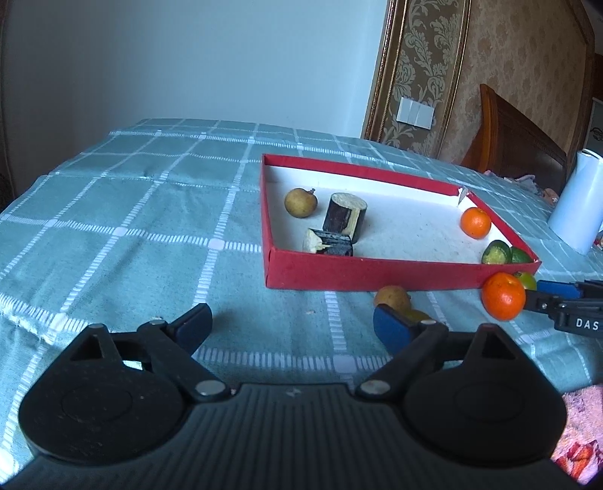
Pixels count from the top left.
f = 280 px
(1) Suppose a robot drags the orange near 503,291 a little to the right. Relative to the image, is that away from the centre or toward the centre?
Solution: away from the centre
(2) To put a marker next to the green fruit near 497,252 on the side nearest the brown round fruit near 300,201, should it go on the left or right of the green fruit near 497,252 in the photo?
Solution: left
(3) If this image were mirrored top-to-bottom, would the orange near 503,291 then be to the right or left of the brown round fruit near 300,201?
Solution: right
